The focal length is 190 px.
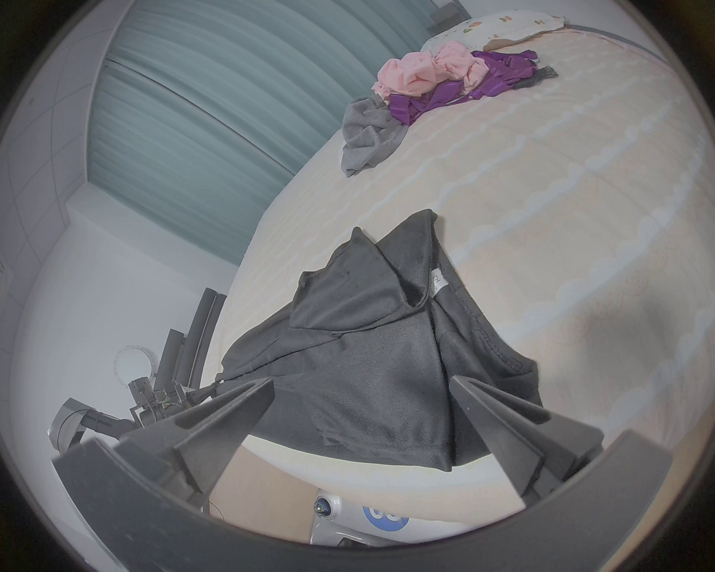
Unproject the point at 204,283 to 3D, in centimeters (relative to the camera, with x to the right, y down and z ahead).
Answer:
(-194.3, -2.8, 206.2)

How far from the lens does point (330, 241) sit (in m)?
0.324

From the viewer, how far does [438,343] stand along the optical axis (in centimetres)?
12.8

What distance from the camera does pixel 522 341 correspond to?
0.095m

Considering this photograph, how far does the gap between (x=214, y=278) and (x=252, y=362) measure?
98.96 inches

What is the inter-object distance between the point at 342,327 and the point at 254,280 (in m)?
0.523

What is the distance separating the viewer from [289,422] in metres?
0.198

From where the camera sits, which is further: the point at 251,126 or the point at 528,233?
the point at 251,126

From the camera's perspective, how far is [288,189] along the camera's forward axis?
1048mm

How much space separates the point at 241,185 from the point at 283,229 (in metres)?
1.472

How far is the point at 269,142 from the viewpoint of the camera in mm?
1242

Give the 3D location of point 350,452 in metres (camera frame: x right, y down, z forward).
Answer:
(-0.005, 0.139, 0.131)

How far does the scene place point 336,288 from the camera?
0.240m

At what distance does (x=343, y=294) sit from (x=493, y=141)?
261mm

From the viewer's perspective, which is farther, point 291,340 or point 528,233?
point 291,340

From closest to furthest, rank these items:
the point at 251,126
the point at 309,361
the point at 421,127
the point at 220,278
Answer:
the point at 309,361
the point at 421,127
the point at 251,126
the point at 220,278

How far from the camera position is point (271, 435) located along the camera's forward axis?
21.2cm

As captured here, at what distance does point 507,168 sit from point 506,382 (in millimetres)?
194

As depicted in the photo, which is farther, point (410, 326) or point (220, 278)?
point (220, 278)

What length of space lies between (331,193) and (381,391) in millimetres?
429

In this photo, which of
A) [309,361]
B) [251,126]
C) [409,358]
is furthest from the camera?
[251,126]

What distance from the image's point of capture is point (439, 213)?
7.27 inches

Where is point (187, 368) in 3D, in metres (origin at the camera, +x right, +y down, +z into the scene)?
(-1.781, 0.867, 1.525)
